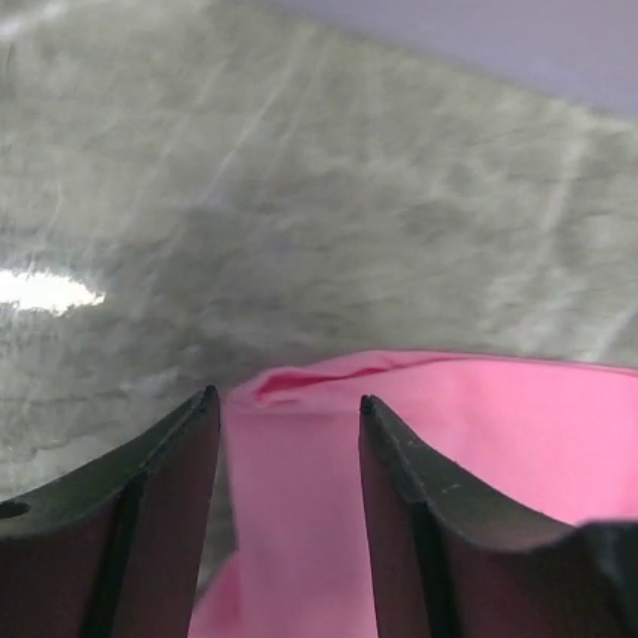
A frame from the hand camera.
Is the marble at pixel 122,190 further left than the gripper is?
Yes
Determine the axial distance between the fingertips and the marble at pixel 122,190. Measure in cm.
The approach depth from the fingertips to the marble at pixel 122,190 is about 6.3cm.
